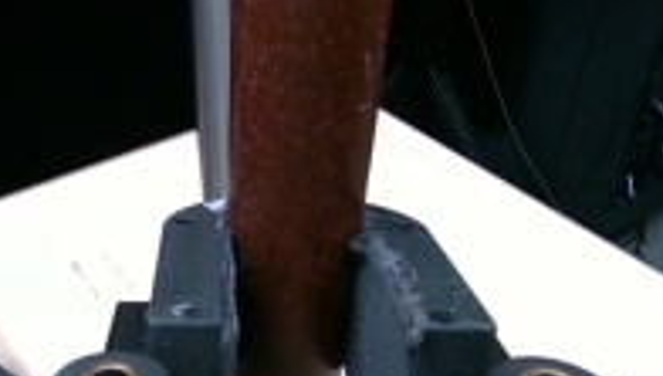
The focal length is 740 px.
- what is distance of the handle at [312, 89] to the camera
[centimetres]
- 8.0 cm.
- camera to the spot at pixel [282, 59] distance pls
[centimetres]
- 7.9 cm.
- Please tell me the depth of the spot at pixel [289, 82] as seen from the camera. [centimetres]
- 8.0 cm.
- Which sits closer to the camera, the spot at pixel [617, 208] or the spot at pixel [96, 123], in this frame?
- The spot at pixel [96, 123].
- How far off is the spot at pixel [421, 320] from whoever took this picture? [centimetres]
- 7.4 cm.
